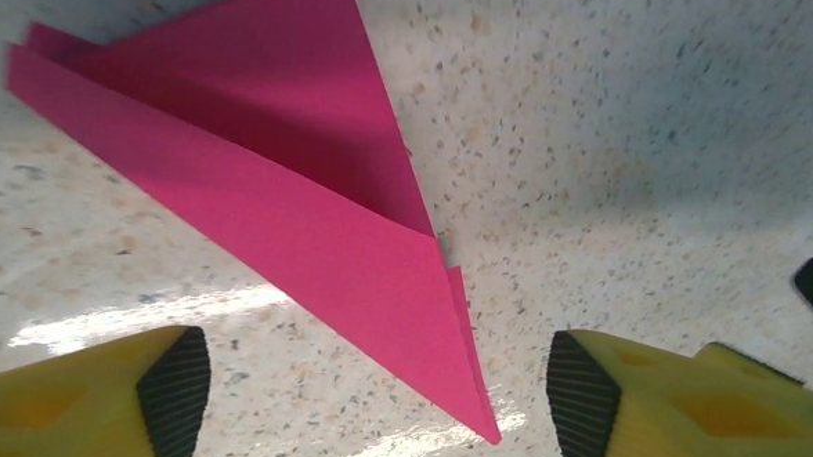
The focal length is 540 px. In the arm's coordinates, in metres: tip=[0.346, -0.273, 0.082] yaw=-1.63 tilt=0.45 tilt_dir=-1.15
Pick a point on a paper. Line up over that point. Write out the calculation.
Paper: pixel (242, 111)
Where the gripper would land: (290, 224)
Offset right in the image ≈ -0.010 m
Offset up in the image ≈ 0.032 m
Image right, in the arm's axes = (cos(yaw), sin(yaw)) = (cos(-1.63), sin(-1.63)) = (-0.059, -0.998)
Image up, in the arm's axes = (-sin(yaw), cos(yaw)) = (0.998, -0.059)
Move = offset right * image right + offset up * image up = -0.010 * (-0.059, -0.998) + 0.032 * (0.998, -0.059) = (0.033, 0.008) m
Goal = tip + move = (0.346, -0.273) + (0.033, 0.008) = (0.379, -0.265) m
Length of the move = sqrt(0.033^2 + 0.008^2) = 0.034 m
Lined up before moving (within 0.02 m)? 0.034 >= 0.02, so no
